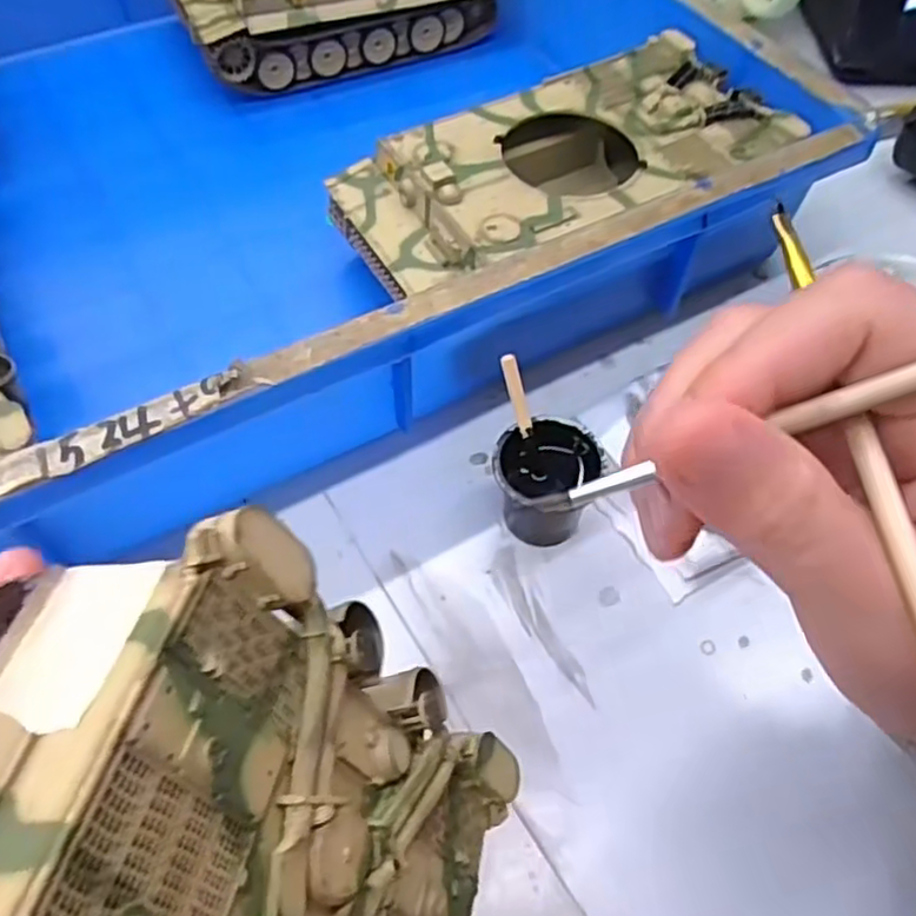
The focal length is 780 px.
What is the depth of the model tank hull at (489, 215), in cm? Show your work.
Opposite edges: (353, 249), (756, 92)
Real size ~ 18.6 cm
Apparent size = sqrt((756 - 353)**2 + (249 - 92)**2) = 433 px
Distance from the camera = focal length * real size / apparent size = 780 * 18.6 / 433 = 33.5 cm
